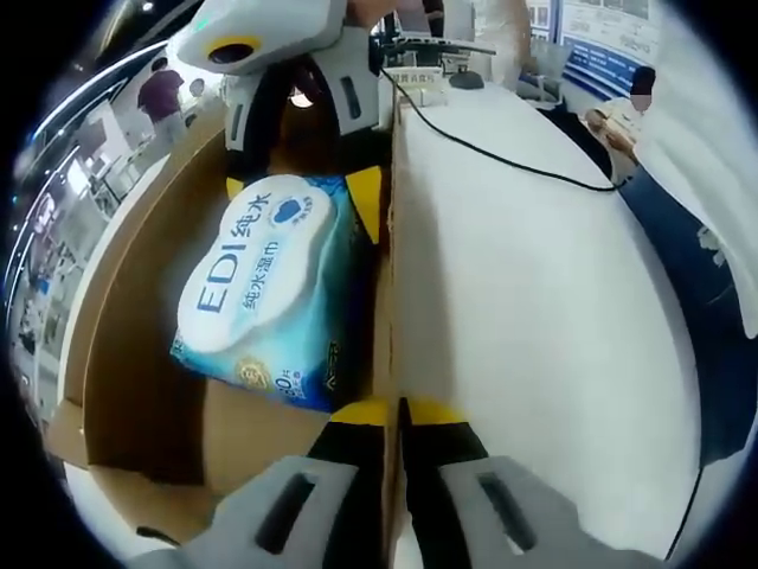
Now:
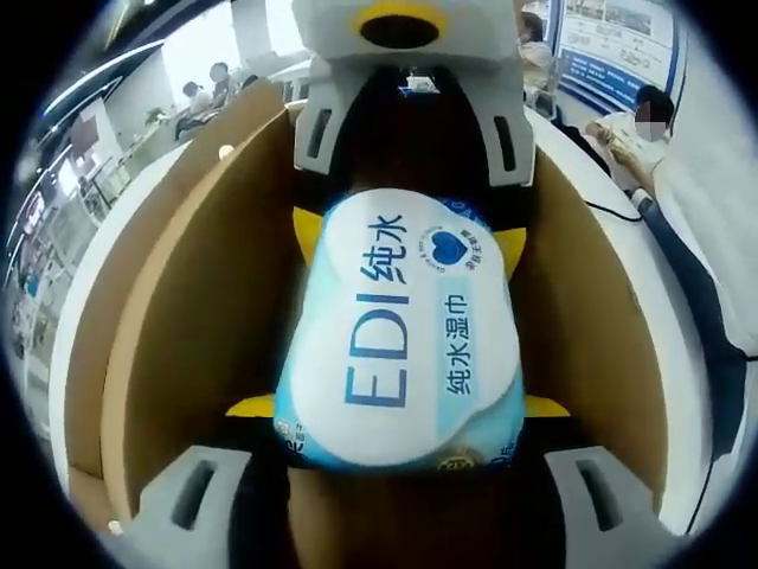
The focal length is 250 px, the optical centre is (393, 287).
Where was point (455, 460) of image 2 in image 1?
[250, 368]
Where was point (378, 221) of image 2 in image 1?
[255, 198]
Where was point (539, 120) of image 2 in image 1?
[515, 100]
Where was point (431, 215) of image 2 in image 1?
[291, 189]
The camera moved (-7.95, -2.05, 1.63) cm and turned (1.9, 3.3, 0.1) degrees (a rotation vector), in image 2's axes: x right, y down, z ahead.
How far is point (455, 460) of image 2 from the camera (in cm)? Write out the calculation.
Same point in image 1: (250, 368)
Lens distortion: too large to triangulate
Depth ≈ 6.4 cm
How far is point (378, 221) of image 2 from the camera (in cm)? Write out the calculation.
Same point in image 1: (255, 198)
Lens distortion: too large to triangulate
Depth ≈ 10.4 cm
